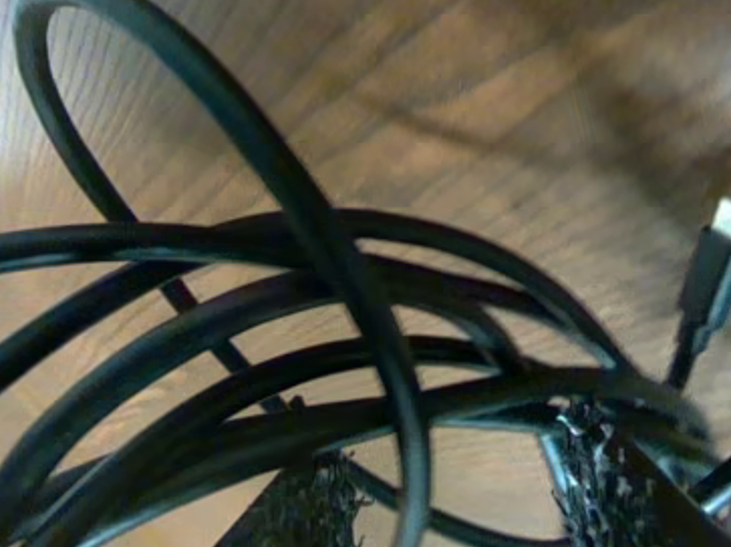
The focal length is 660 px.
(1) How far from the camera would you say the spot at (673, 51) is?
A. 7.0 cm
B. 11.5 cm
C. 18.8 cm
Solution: B.
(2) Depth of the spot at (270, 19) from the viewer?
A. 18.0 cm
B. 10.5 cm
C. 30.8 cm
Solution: A.
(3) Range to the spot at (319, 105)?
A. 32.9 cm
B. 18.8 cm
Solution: B.
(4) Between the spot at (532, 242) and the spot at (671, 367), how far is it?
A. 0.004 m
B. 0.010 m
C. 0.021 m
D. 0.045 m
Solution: D.
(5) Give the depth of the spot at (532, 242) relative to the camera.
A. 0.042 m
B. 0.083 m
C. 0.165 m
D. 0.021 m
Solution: C.
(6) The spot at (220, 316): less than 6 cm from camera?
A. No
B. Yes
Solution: A.
